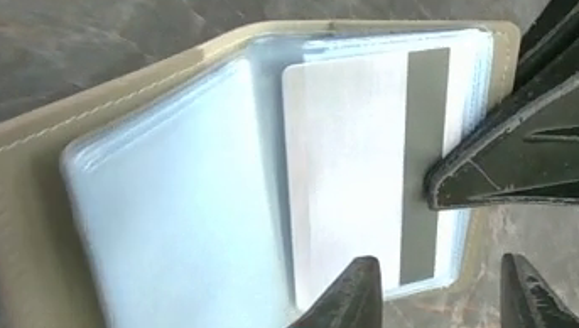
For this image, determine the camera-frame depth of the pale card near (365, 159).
0.21 meters or so.
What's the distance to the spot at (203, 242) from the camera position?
0.18 meters or so.
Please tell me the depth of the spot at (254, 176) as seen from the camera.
About 0.19 meters from the camera.
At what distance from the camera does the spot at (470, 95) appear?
That's 0.21 meters.
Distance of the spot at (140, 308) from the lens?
0.17 meters, roughly.
